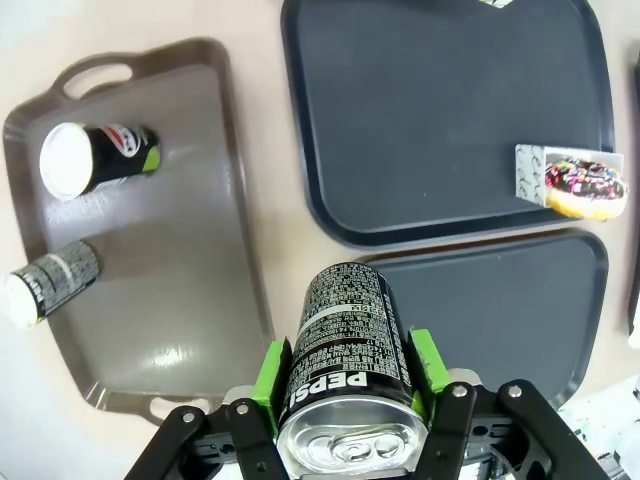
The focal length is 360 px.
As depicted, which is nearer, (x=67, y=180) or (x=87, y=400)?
(x=67, y=180)

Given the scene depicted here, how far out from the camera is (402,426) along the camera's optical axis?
9.6cm

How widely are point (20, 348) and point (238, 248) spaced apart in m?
0.40

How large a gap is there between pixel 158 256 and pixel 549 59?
1.476 feet

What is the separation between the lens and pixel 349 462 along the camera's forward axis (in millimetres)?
100

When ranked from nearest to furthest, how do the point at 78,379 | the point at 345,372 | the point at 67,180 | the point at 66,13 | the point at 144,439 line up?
the point at 345,372, the point at 67,180, the point at 66,13, the point at 78,379, the point at 144,439

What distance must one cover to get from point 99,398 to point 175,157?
1.115ft

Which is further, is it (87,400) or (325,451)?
(87,400)

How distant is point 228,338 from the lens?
0.37 meters

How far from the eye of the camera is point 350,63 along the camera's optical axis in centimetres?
28.6

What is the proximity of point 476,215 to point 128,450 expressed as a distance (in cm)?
58.1

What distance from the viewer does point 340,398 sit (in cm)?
9.3

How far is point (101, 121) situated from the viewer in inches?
11.56

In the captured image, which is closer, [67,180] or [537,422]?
[537,422]

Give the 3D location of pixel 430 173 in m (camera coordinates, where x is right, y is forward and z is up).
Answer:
(0.096, 0.319, 0.079)

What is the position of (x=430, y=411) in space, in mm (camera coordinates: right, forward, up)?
(31, 100, -46)

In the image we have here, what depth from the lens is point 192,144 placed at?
0.31 metres

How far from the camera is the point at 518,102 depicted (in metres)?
0.30

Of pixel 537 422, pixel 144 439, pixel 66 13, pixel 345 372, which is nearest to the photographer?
pixel 537 422

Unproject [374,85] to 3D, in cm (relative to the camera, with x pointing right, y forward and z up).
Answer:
(4.2, 29.3, 15.3)

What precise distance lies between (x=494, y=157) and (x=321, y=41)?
7.65 inches

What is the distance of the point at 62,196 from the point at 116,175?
4.6 centimetres

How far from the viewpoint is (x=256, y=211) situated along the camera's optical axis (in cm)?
33.1
